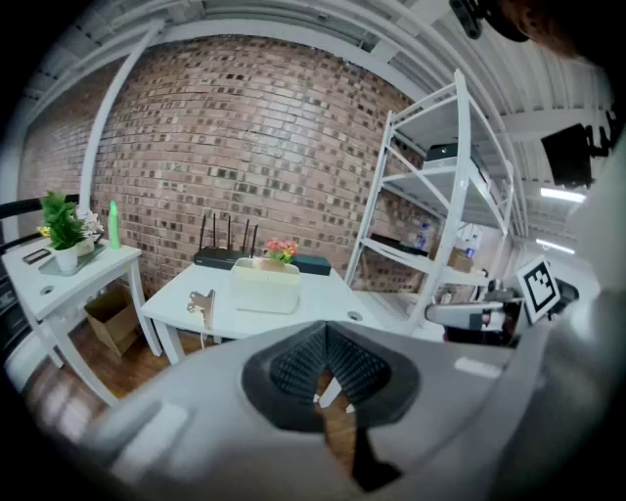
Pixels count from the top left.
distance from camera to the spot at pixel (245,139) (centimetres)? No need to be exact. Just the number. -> 67
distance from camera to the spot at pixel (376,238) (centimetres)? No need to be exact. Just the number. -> 89
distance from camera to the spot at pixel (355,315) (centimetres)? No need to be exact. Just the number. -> 54
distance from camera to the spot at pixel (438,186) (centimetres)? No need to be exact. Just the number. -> 61
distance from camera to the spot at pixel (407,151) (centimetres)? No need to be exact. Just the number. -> 91
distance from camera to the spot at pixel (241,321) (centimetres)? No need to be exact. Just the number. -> 37
